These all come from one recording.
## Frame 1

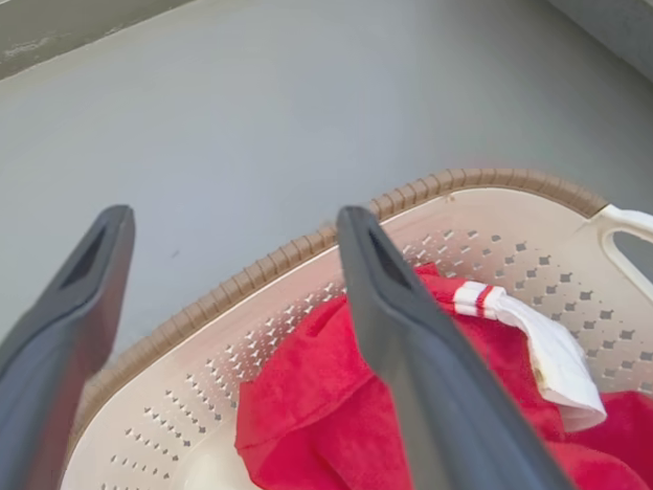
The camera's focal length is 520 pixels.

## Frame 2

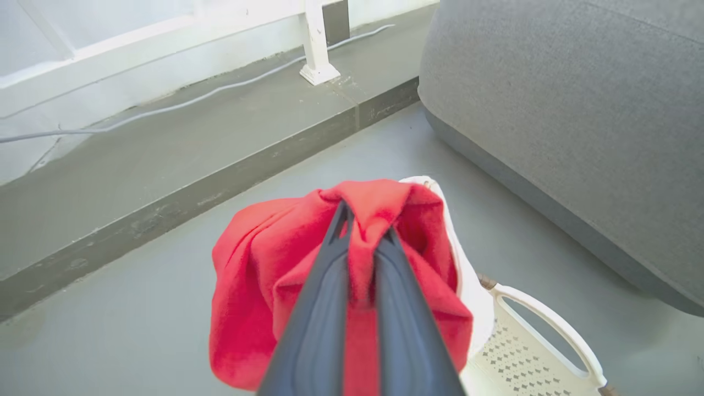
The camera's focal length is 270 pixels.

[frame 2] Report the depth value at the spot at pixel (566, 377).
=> I'd say 23.8 cm.
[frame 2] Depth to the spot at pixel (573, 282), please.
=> Maybe 39.7 cm.
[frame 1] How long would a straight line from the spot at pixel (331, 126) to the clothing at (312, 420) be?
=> Somewhere around 26.5 cm.
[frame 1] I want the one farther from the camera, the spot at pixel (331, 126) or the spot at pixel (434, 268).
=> The spot at pixel (331, 126) is further away.
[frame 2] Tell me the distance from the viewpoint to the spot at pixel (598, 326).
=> Roughly 35.8 cm.
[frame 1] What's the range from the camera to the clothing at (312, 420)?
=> It's about 25.8 cm away.
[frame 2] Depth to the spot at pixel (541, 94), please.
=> I'd say 31.5 cm.
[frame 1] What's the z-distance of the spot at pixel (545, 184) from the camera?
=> About 26.5 cm from the camera.
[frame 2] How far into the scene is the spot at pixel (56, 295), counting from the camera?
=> Looks like 41.0 cm.
